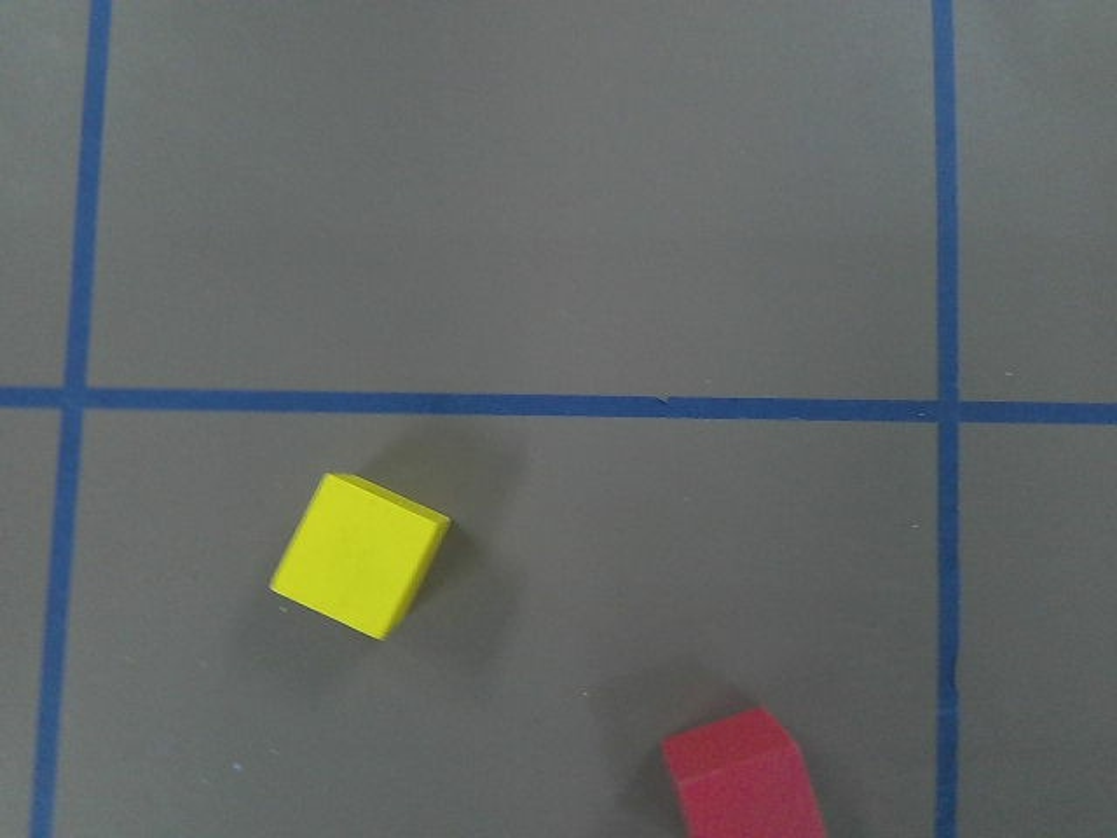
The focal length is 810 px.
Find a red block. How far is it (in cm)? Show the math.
Pixel: (742, 788)
Endpoints: (679, 808), (806, 766)
Size in the image = √((806 - 679)² + (808 - 766)²) = 134 px
Actual size ≈ 5.4 cm
Depth = focal length · actual size / size in the image = 810 · 5.4 / 134 = 32.6 cm
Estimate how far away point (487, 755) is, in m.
0.362
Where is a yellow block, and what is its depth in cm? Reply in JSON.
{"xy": [358, 556], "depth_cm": 31.7}
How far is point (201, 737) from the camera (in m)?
0.360
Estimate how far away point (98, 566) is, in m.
0.364
